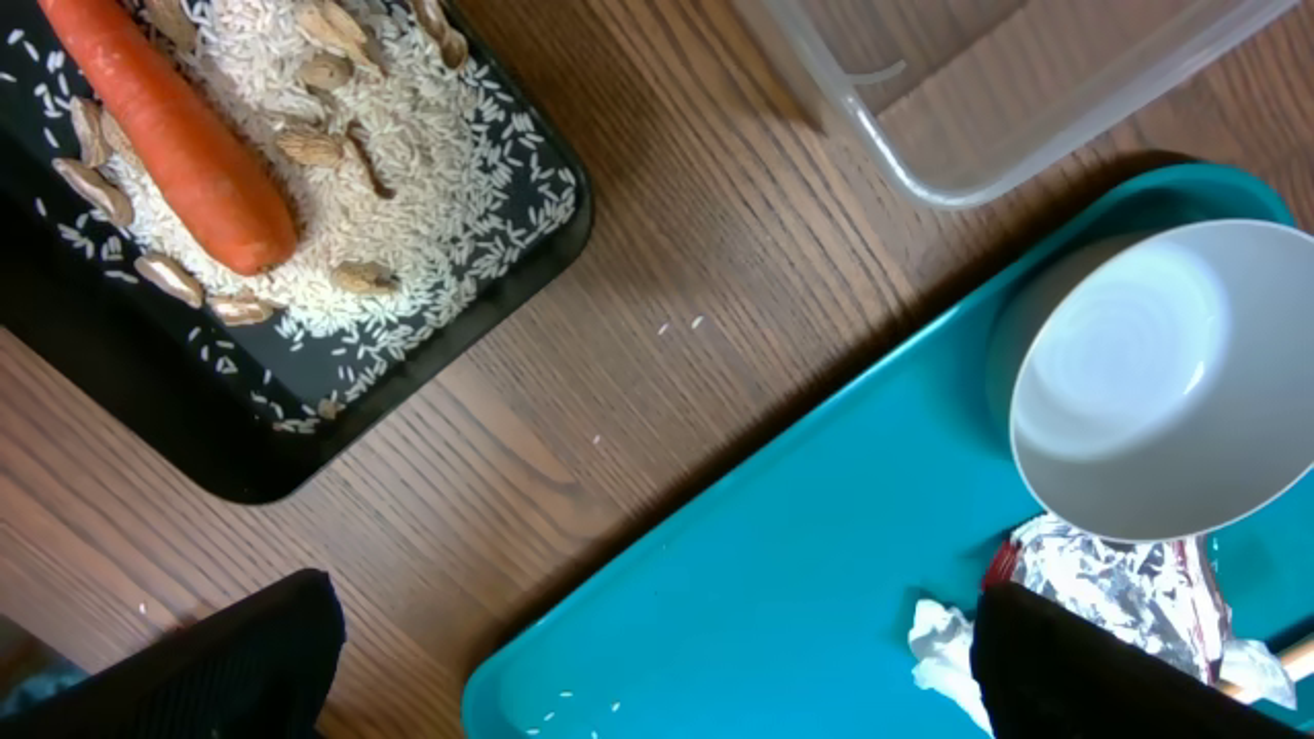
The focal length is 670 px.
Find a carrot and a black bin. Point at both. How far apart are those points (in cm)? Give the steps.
Carrot: at (175, 134), depth ≈ 21.2 cm
Black bin: at (226, 442), depth ≈ 26.0 cm
Difference in the image plane ≈ 10.5 cm
Depth difference = 26.0 − 21.2 = 4.8 cm
Total distance = √(difference in the image plane² + depth difference²) = √(10.5² + 4.8²) = 11.5 cm
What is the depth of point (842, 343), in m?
0.271
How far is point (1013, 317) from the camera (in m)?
0.246
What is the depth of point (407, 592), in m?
0.313
